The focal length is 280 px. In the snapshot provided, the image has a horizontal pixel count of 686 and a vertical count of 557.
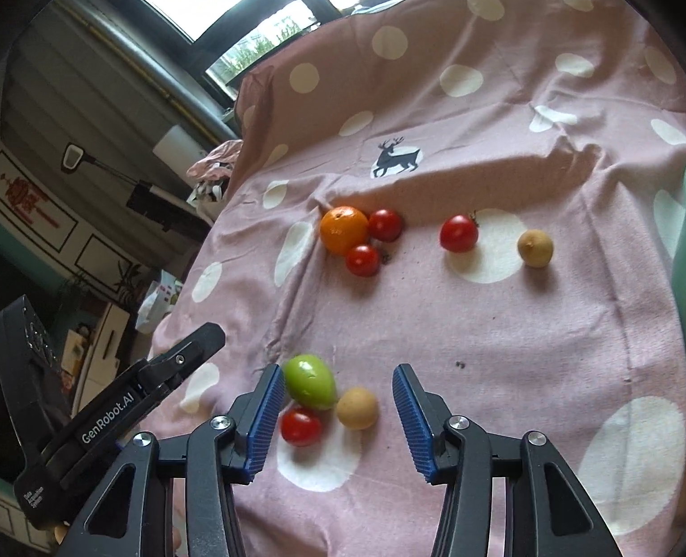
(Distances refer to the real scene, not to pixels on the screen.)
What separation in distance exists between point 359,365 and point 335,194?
168 mm

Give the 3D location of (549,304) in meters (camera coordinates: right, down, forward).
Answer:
(0.127, 0.013, 0.136)

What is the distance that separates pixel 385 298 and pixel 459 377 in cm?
8.5

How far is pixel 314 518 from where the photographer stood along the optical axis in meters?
0.11

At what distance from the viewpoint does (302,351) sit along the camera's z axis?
8.47 inches

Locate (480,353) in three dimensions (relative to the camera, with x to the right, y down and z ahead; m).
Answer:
(0.083, 0.044, 0.147)

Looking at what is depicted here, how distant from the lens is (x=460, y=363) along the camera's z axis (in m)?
0.15

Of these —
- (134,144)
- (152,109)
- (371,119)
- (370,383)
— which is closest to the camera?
(370,383)

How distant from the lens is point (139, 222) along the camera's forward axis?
1537 millimetres

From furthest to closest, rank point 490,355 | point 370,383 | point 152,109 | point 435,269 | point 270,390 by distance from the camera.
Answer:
point 152,109 > point 435,269 > point 370,383 > point 490,355 > point 270,390

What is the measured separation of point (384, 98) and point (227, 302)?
1.343 feet

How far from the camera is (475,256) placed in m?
0.19

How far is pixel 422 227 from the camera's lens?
231 mm

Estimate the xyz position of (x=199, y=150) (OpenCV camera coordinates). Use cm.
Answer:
(-58.2, -53.8, 93.8)

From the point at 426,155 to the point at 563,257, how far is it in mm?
192

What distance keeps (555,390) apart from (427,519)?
0.10 m

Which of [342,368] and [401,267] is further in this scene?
[401,267]

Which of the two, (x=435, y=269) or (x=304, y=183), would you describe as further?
(x=304, y=183)

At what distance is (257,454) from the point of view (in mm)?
69

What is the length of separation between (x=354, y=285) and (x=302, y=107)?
1.450 ft

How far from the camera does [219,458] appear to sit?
0.191 ft

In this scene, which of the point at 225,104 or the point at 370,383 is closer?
the point at 370,383

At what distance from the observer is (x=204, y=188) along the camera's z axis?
62.7cm
